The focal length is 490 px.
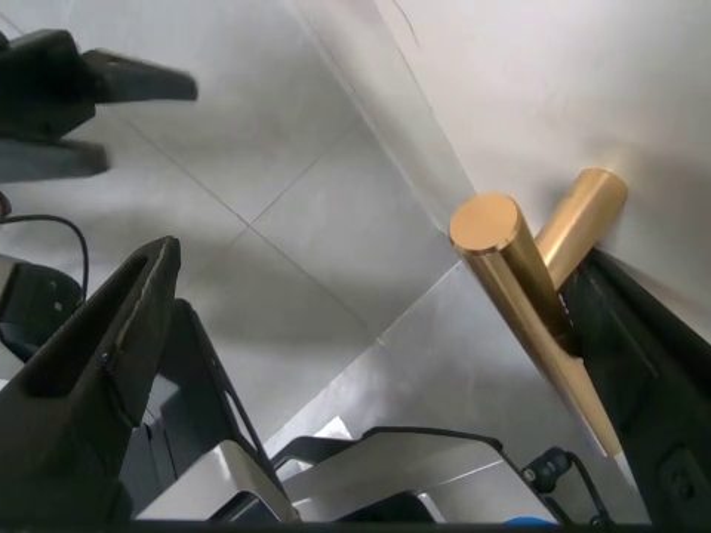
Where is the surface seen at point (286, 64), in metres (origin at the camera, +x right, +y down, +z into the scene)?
(-0.088, -0.259, 0.617)

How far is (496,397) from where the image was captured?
2.789 feet

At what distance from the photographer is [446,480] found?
1.855 feet

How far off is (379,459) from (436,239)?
434 mm

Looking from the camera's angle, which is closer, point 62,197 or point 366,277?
point 62,197

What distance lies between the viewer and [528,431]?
0.80m

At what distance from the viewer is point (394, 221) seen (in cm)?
84.4

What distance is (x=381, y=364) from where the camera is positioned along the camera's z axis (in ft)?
3.29

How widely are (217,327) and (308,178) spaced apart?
30.1cm

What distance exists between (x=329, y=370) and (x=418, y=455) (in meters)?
0.42

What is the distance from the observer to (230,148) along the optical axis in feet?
2.12

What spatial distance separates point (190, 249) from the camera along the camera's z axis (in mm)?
707

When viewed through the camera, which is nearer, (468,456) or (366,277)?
(468,456)

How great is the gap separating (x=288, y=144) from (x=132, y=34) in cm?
23.5

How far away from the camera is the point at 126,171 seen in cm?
60.1

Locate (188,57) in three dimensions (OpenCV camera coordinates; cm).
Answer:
(-19.7, -24.8, 56.1)

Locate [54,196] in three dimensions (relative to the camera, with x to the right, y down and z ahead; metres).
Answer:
(-0.371, -0.087, 0.577)

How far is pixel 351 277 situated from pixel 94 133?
474mm

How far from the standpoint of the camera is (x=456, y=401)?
887 mm

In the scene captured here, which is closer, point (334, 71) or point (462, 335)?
point (334, 71)

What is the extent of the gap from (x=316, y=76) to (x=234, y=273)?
0.32m
